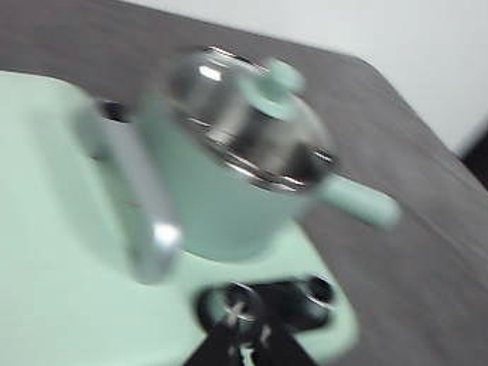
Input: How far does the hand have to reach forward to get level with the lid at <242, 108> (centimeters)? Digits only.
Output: 35.4
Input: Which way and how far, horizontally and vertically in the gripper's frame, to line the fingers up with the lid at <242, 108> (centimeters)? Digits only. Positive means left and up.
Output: 0.6, -4.4
